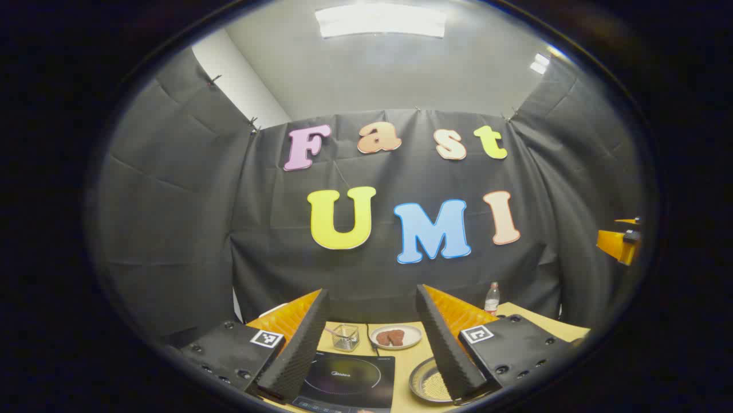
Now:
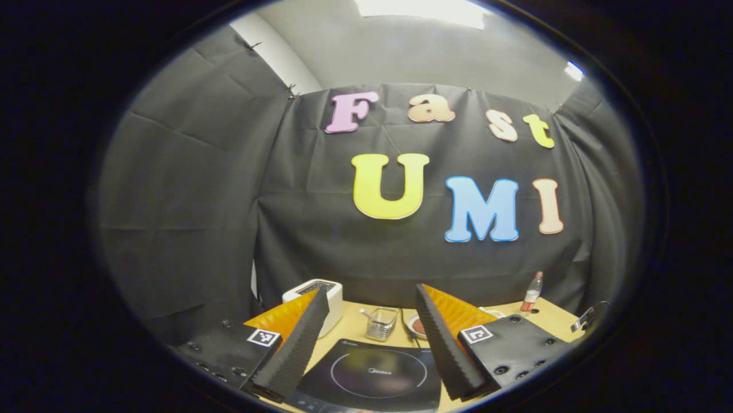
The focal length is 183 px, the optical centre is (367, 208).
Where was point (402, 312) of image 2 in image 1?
[367, 327]
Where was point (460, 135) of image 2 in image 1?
[407, 161]
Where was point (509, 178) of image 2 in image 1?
[457, 198]
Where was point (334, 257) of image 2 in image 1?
[301, 284]
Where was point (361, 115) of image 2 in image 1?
[314, 150]
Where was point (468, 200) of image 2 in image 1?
[415, 224]
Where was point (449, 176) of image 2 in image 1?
[396, 204]
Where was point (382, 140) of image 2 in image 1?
[333, 175]
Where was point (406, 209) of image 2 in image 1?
[357, 239]
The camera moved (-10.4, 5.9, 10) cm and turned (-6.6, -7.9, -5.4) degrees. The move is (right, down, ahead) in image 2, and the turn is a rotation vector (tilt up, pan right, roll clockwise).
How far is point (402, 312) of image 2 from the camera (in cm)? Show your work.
In image 1: (367, 327)
Lens distortion: too large to triangulate
Estimated depth ≈ 66.5 cm
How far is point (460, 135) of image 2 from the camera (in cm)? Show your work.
In image 1: (407, 161)
Lens distortion: too large to triangulate
Estimated depth ≈ 78.2 cm
